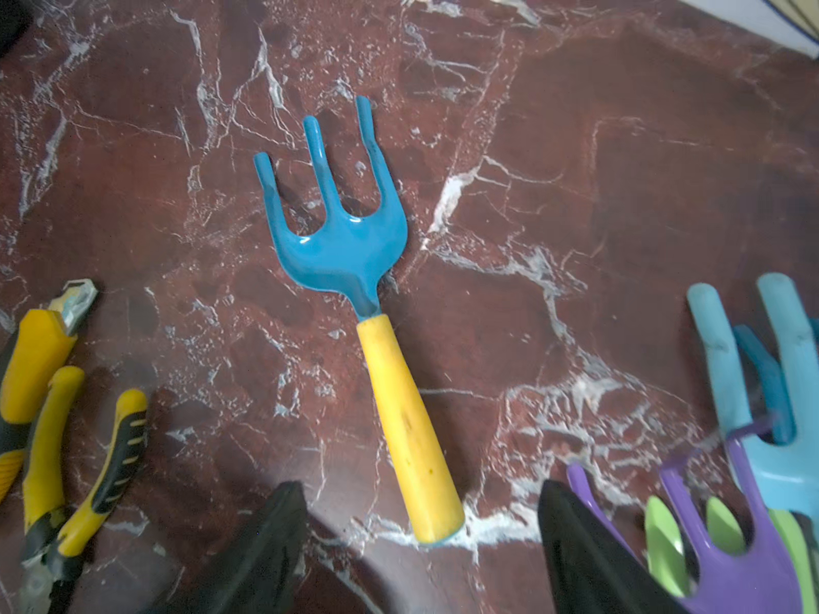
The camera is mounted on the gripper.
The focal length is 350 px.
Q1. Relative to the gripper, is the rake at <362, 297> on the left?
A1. Yes.

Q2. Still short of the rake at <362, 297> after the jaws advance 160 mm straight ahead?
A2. No.

